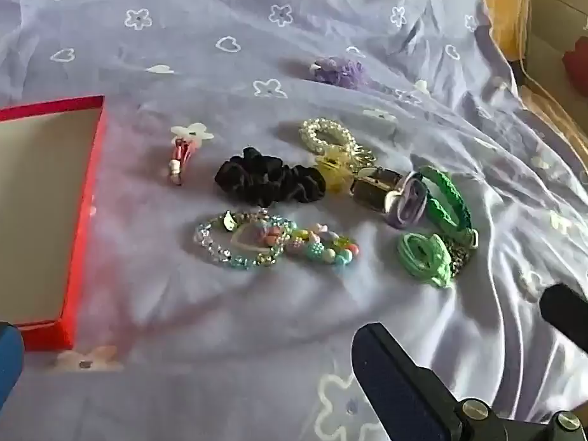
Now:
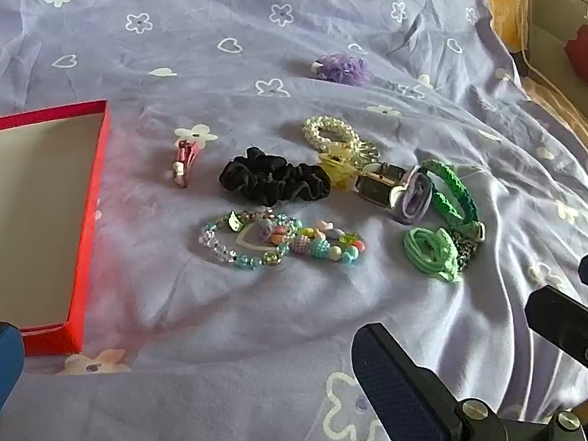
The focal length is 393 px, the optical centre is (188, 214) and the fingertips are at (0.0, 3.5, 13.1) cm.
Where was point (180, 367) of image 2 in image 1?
[173, 367]
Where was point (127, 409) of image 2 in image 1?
[121, 408]
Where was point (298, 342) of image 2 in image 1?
[291, 344]
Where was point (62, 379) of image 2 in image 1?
[56, 377]
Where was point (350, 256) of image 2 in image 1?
[344, 259]
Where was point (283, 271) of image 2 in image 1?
[277, 273]
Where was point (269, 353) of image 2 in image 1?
[262, 355]
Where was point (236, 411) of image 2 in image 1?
[229, 412]
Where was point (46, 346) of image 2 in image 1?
[37, 341]
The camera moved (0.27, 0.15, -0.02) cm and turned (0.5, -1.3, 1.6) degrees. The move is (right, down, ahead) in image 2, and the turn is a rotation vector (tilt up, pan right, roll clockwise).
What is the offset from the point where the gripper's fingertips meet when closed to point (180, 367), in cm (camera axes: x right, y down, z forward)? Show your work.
In image 1: (173, 367)
Lens distortion: small
Corrected for the turn = (173, 367) rotated by (-0.5, 1.3, -1.6) degrees = (186, 371)
Disparity in x = 186 − 180 = 6 px, too small to triangulate
Estimated depth ≈ 17.0 cm
Right of the camera ≈ -0.4 cm
Down from the camera ≈ 7.0 cm
From the fingertips = (right, down, depth) − fingertips = (-0.4, 7.0, 17.0) − (0.0, 3.5, 13.1) = (-0.4, 3.5, 3.9) cm
Between the fingers? no
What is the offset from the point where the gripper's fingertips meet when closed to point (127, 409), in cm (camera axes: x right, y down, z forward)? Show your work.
In image 1: (121, 408)
Lens distortion: too large to triangulate
Estimated depth ≈ 14.9 cm
Right of the camera ≈ -2.5 cm
Down from the camera ≈ 8.2 cm
From the fingertips = (right, down, depth) − fingertips = (-2.5, 8.2, 14.9) − (0.0, 3.5, 13.1) = (-2.5, 4.7, 1.8) cm
Between the fingers? no
